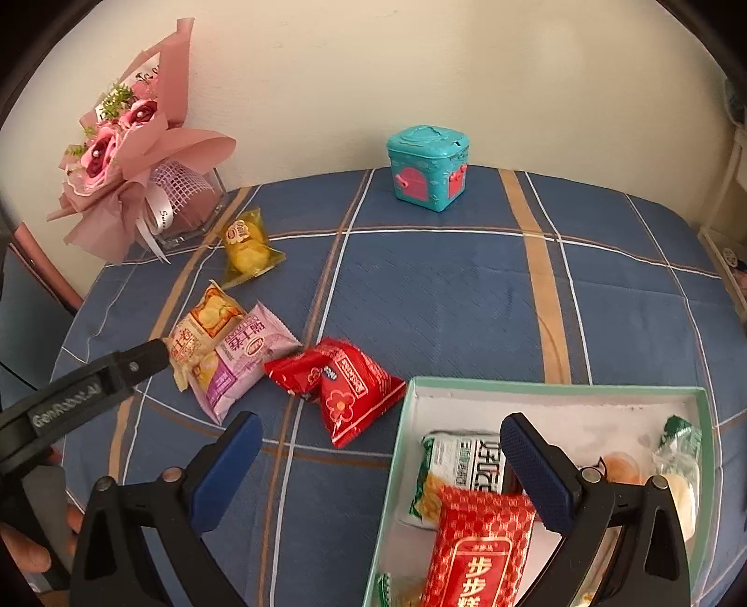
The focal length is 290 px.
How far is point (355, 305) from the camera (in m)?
0.26
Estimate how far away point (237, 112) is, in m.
0.31
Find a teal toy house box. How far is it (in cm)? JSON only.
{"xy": [429, 157], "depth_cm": 25.5}
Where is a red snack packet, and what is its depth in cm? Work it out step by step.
Pixel: (333, 374)
Opposite edges: (309, 350), (374, 419)
Span in pixels = √((374 - 309)² + (419 - 350)²) = 95 px
Actual span ≈ 6.4 cm
Depth = focal length × actual span / span in pixels = 290 × 6.4 / 95 = 19.5 cm
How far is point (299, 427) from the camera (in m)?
0.21
